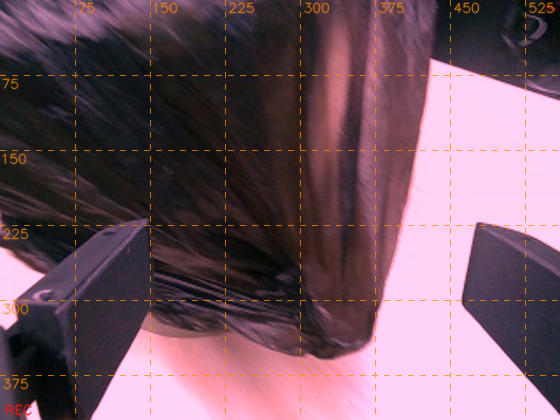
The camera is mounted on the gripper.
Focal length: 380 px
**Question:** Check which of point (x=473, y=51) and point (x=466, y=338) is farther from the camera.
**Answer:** point (x=473, y=51)

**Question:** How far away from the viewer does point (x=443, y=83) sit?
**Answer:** around 467 mm

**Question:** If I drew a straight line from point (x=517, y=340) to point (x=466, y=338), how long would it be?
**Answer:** around 176 mm

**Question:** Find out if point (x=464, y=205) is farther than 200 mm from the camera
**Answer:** yes

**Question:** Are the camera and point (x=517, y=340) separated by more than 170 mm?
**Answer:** no

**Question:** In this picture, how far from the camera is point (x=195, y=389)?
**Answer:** around 221 mm

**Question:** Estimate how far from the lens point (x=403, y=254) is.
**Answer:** around 285 mm

